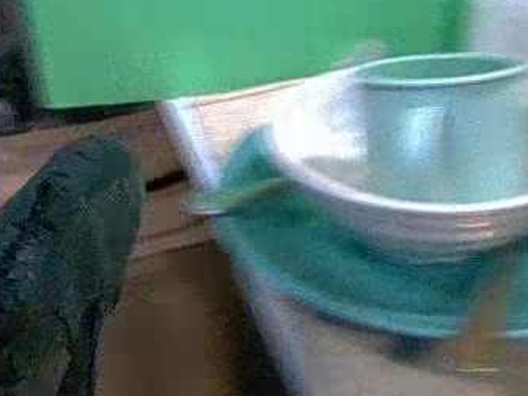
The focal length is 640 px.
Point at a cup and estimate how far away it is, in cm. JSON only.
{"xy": [442, 115], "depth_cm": 26.1}
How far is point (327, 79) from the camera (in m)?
0.359
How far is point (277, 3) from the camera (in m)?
0.502
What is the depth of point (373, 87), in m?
0.276
